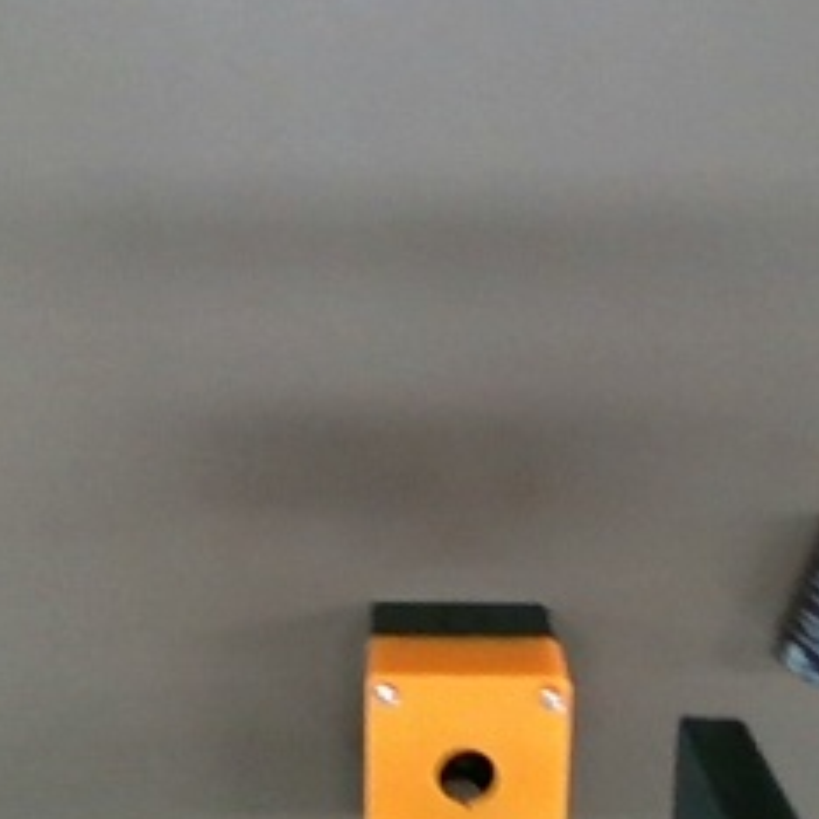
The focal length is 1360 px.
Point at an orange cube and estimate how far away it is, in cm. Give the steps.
Location: (467, 747)
Opposite edges: (362, 742), (572, 742)
Size in the image = 572 - 362 = 210 px
Physical size ≈ 7.5 cm
Distance = focal length × physical size / size in the image = 1360 × 7.5 / 210 = 48.6 cm
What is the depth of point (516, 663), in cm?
49.1
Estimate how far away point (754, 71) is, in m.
0.496
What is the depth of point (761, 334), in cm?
51.4
